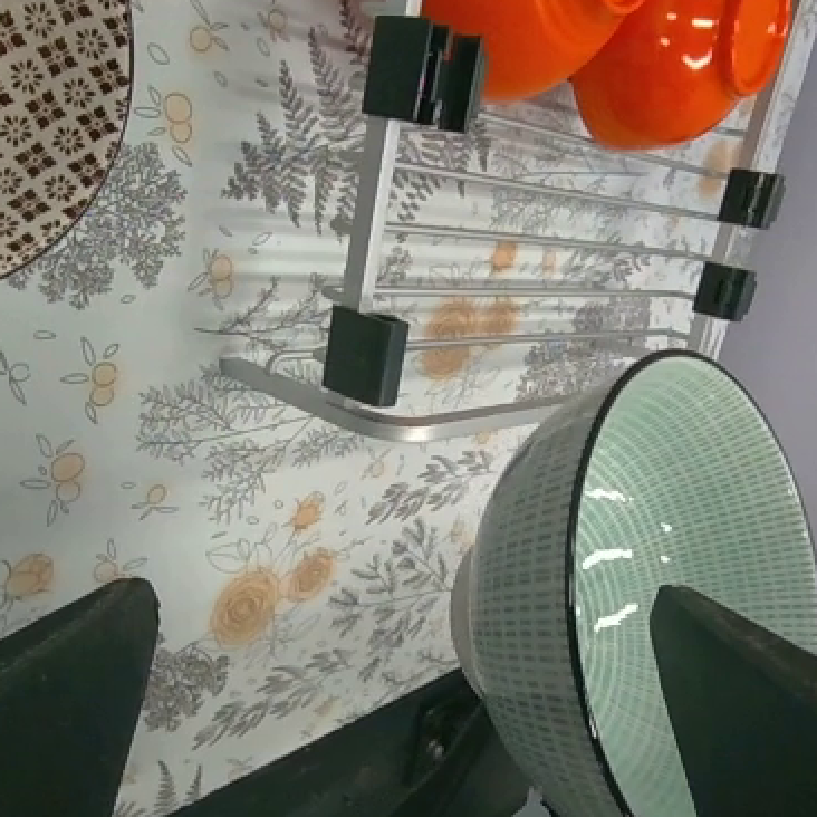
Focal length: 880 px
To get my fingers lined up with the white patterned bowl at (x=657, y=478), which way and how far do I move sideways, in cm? Best guess: 6.4 cm right.
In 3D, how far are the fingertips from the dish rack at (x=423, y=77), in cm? Distance is 18.8 cm.
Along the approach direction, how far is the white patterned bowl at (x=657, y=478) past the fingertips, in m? The white patterned bowl at (x=657, y=478): 0.064 m.
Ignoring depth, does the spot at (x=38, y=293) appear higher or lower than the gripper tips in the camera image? The spot at (x=38, y=293) is higher in the camera image.
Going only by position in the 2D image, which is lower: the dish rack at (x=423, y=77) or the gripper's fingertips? The gripper's fingertips are lower in the 2D image.
